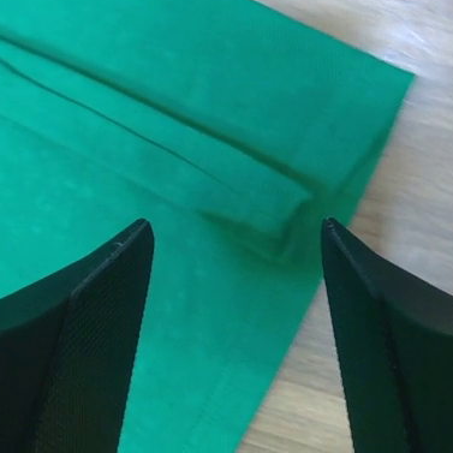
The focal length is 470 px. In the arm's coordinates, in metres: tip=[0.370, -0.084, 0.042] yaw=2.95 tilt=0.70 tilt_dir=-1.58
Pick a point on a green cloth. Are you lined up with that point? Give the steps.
Green cloth: pixel (66, 87)
Where the gripper would land if it went straight down: (247, 207)
Gap right in the picture ~ -0.065 m
Gap up in the picture ~ 0.045 m
Picture right, in the arm's axes = (cos(yaw), sin(yaw)) = (cos(2.95), sin(2.95)) = (-0.982, 0.190)
Picture up, in the arm's axes = (-sin(yaw), cos(yaw)) = (-0.190, -0.982)
Move = gap right * picture right + gap up * picture up = -0.065 * (-0.982, 0.190) + 0.045 * (-0.190, -0.982) = (0.055, -0.057) m
New position = tip + move = (0.370, -0.084) + (0.055, -0.057) = (0.425, -0.141) m
Distance to move = sqrt(0.055**2 + (-0.057)**2) = 0.079 m
Lined up (within 0.02 m)? 0.079 >= 0.02, so no
